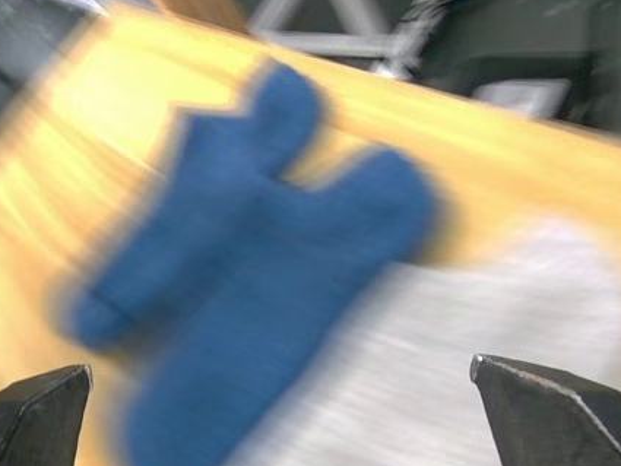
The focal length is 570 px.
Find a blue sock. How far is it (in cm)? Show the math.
Location: (168, 262)
Edge pixels: (102, 347), (290, 68)
Apparent span = √((290 − 102)² + (347 − 68)²) = 336 px
Actual span ≈ 17.8 cm
Distance from the camera = focal length × actual span / apparent span = 570 × 17.8 / 336 = 30.2 cm
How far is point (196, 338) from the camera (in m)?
0.264
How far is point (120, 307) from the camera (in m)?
0.308
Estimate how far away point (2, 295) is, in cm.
40.5
